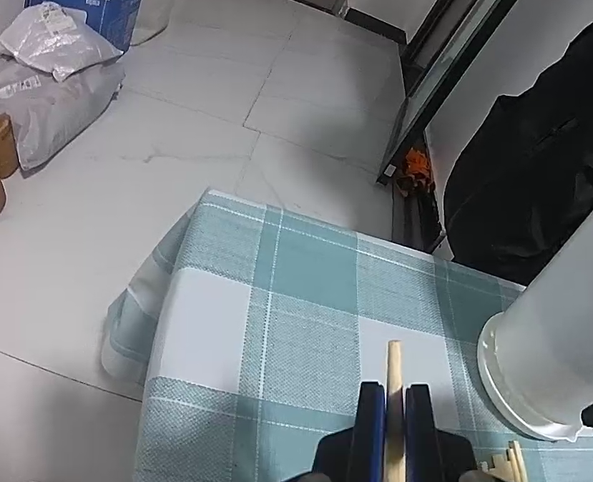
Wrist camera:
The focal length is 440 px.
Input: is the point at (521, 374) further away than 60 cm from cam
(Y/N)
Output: N
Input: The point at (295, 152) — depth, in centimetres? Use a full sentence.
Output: The distance from the camera to the point at (295, 152) is 115.1 cm.
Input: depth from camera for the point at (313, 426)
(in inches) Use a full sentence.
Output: Looking through the camera, the point at (313, 426) is about 8.8 in away.
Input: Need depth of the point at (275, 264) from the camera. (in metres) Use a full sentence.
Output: Relative to the camera, the point at (275, 264) sits at a depth of 0.293 m.
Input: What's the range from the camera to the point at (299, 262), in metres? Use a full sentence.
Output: The point at (299, 262) has a depth from the camera of 0.302 m.
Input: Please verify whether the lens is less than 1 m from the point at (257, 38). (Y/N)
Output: N
